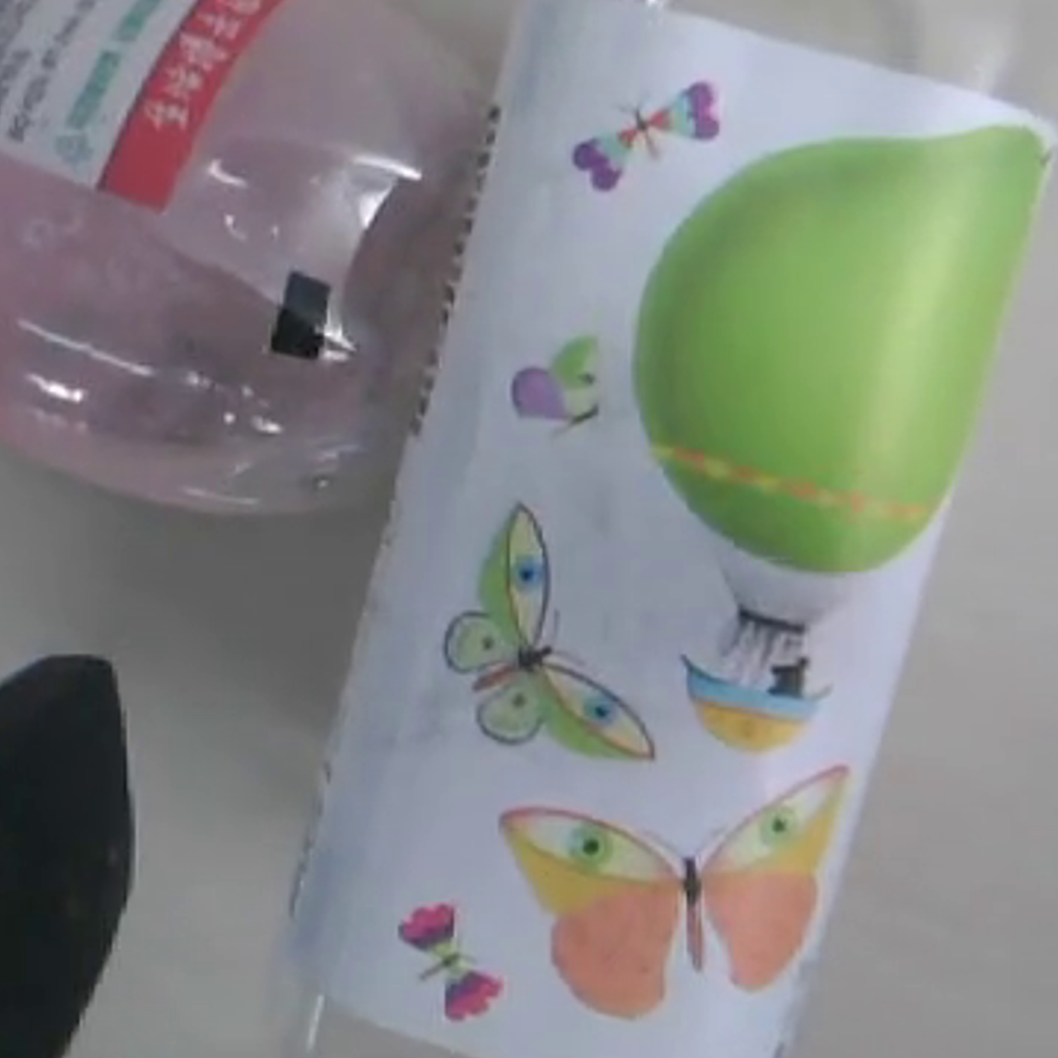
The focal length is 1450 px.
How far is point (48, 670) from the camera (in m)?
0.112
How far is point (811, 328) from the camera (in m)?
0.148
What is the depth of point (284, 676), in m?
0.223
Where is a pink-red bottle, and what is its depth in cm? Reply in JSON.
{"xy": [51, 216], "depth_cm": 15.4}
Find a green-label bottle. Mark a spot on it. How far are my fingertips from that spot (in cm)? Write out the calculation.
Where the fingertips would meet: pixel (654, 770), depth ≈ 12.0 cm
Green-label bottle: pixel (714, 567), depth ≈ 15.0 cm
Forward = object depth − fingertip depth = 15.0 − 12.0 = 3.0 cm
Right of the fingertips ≈ 0.7 cm
Down from the fingertips ≈ -1.3 cm
Straight-line distance = √(forward² + right² + down²) = √(3.0² + 0.7² + (-1.3)²) = 3.3 cm
